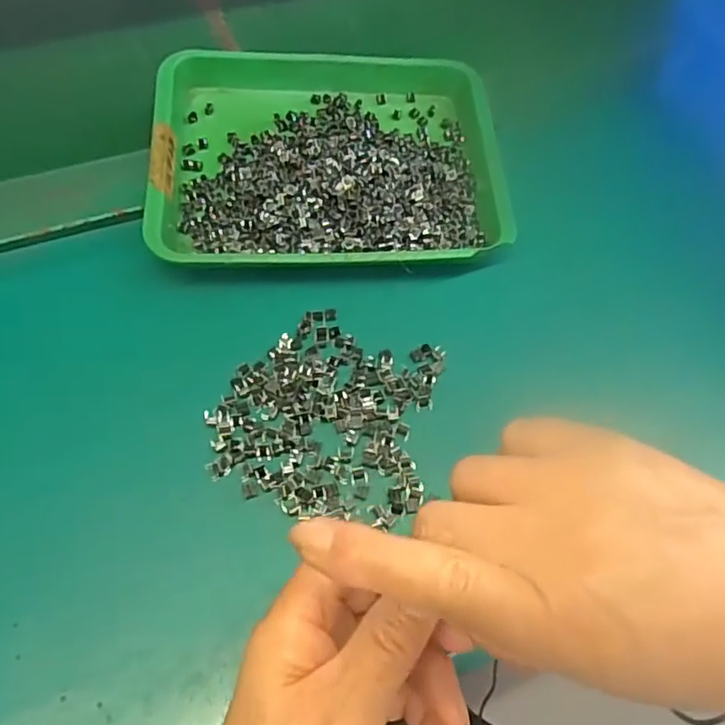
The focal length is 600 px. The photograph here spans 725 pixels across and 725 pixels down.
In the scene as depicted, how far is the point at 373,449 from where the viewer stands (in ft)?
0.987

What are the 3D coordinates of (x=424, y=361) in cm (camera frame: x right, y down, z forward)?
(3.4, -0.1, 33.2)

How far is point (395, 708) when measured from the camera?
23.7 cm

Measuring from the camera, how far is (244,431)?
304mm

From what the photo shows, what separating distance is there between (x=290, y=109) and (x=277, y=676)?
1.145 feet

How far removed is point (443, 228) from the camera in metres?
0.373

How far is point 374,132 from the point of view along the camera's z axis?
399mm

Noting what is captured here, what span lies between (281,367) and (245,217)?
10.2cm

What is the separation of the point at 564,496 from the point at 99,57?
499 millimetres

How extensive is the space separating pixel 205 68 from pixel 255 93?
3.6 cm

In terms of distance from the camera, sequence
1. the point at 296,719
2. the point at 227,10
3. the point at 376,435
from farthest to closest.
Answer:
the point at 227,10 > the point at 376,435 > the point at 296,719

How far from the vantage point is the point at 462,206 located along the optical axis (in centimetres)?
38.1

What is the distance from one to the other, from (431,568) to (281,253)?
22.9 cm

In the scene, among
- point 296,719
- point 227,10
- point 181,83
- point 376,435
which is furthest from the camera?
point 227,10

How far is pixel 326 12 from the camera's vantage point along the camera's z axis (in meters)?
0.489

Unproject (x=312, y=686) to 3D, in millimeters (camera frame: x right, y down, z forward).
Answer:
(-16, 104, 192)

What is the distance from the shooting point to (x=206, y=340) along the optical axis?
2.327 ft

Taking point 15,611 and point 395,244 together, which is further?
point 15,611

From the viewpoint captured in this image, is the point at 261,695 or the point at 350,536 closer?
the point at 350,536

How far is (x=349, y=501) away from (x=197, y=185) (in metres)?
0.218

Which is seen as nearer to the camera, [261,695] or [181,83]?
[261,695]

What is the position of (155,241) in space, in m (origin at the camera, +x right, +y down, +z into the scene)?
(-0.116, -0.068, 0.335)

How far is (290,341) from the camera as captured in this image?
331mm
